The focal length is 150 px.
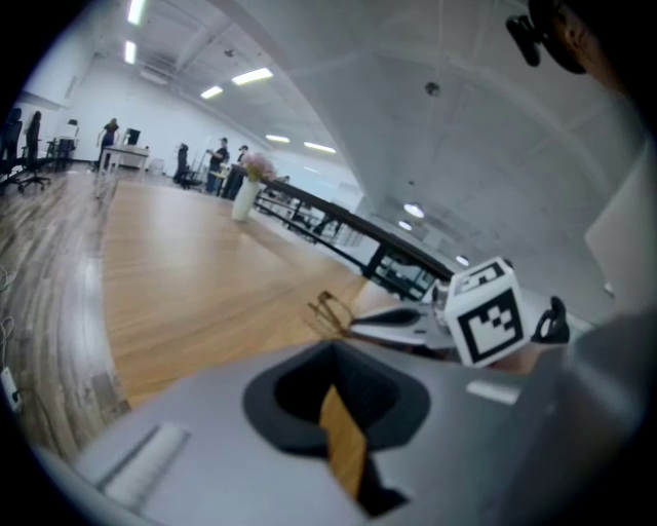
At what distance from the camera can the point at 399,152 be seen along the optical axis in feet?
10.30

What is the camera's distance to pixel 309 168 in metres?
4.76

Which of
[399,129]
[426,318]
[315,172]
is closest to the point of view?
[426,318]

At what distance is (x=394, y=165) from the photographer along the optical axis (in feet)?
12.01

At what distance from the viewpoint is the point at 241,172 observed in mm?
1100

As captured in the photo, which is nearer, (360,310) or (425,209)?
(360,310)

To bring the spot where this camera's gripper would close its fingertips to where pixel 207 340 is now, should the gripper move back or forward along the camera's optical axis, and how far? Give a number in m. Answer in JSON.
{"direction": "forward", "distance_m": 0.034}

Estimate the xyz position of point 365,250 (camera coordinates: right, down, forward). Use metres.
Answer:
(1.141, -0.391, 4.729)

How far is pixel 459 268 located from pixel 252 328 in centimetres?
685.0

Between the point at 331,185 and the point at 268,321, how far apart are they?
510.6 centimetres

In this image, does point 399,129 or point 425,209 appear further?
point 425,209

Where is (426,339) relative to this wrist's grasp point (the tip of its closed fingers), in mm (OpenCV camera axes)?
(83, 19, 12)

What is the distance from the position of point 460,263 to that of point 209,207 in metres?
6.96

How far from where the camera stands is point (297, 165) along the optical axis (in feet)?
15.96

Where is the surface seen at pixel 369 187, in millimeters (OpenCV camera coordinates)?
(1153, -2193, 4160)

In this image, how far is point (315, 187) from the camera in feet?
15.64

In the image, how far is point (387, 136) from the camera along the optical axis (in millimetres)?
2718

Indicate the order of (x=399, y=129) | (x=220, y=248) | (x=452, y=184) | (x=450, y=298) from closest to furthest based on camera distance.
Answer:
1. (x=450, y=298)
2. (x=220, y=248)
3. (x=399, y=129)
4. (x=452, y=184)

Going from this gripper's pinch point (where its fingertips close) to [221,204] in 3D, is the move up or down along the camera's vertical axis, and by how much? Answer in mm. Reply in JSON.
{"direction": "up", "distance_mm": 350}

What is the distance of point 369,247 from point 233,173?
4.15 meters

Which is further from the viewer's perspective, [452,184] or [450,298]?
[452,184]

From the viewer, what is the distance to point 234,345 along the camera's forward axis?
0.16 meters

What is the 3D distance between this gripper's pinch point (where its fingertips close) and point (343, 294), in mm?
347

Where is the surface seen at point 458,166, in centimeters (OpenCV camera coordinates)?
(287.1, -213.6, 250.7)

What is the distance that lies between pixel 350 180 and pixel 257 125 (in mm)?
3998

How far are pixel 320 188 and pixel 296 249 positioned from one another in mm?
4731

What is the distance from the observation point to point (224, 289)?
233 mm
